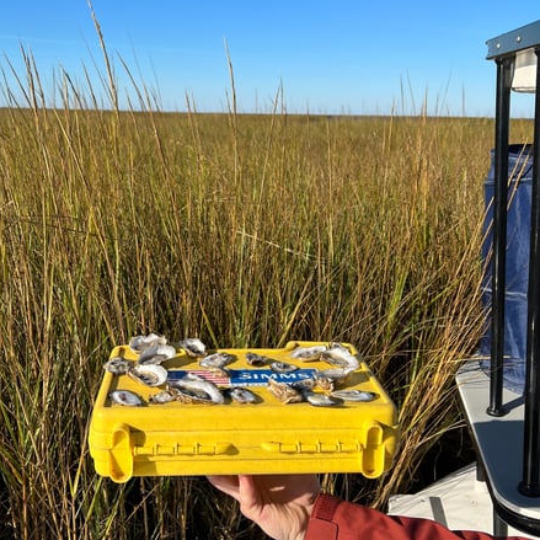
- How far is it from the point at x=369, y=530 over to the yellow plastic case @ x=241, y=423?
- 22.5cm
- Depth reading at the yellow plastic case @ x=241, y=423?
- 104.5cm
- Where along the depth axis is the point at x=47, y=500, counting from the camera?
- 146.8cm
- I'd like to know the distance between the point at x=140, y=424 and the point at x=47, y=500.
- 49.5cm
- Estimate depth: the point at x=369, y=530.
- 111.8cm
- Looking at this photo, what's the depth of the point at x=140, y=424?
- 105.2cm
